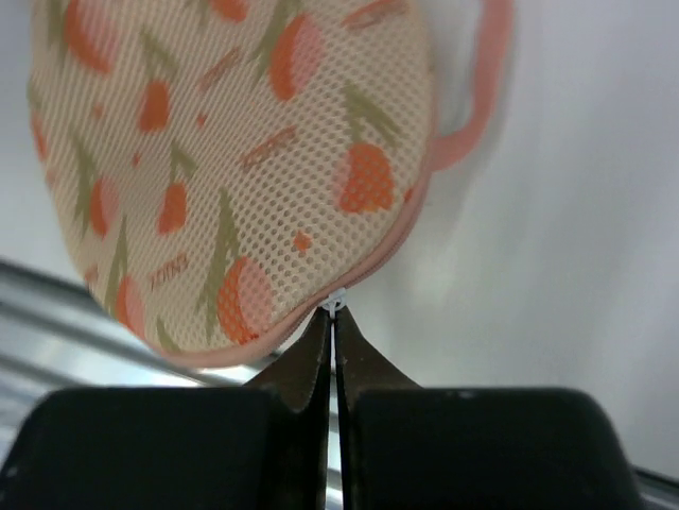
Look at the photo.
1. How far off is the spot at pixel (367, 77) from whoever took this picture? Tell me briefly.
Looking through the camera, the spot at pixel (367, 77) is about 0.128 m away.
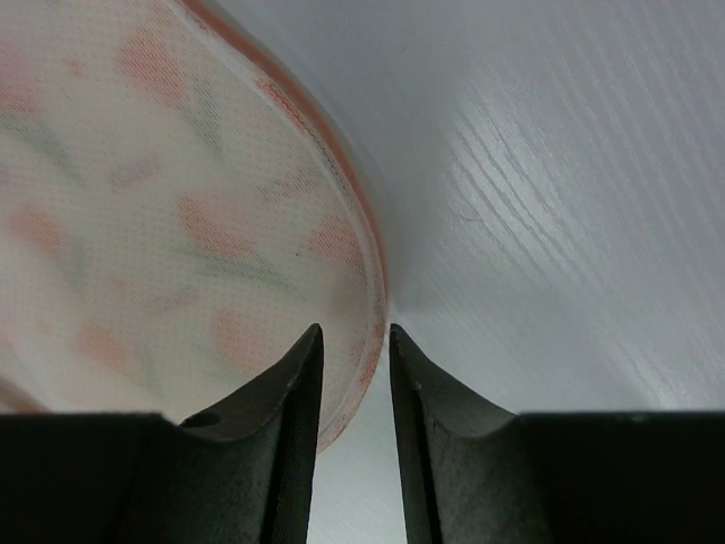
2. How far off is the spot at pixel (360, 16) from whoever took this picture? Tell me briefly.
Looking through the camera, the spot at pixel (360, 16) is about 0.126 m away.
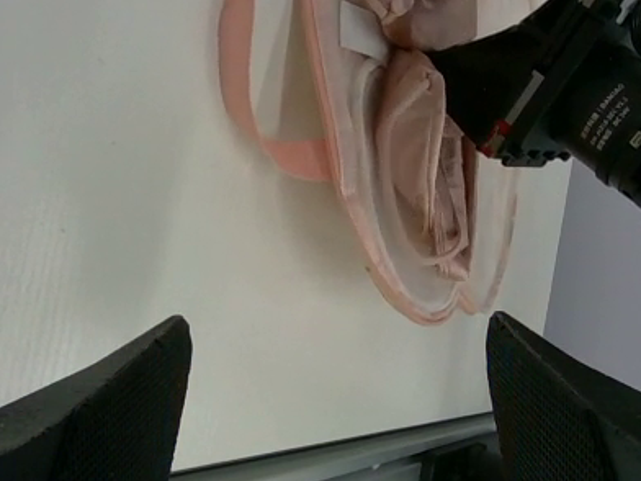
3. How far off is the spot at pixel (92, 301) from whoever took this picture? Tell me briefly.
Looking through the camera, the spot at pixel (92, 301) is about 0.233 m away.
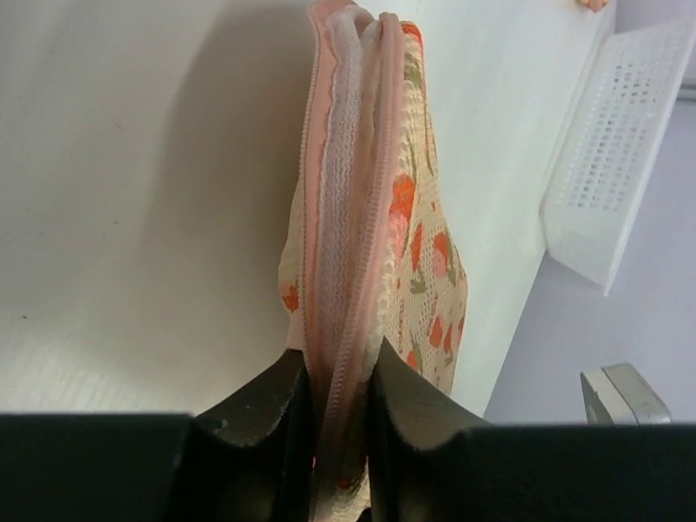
4. How far off is the spot at pixel (48, 227) from whoever took this picture? Tell me briefly.
Looking through the camera, the spot at pixel (48, 227) is about 0.130 m away.
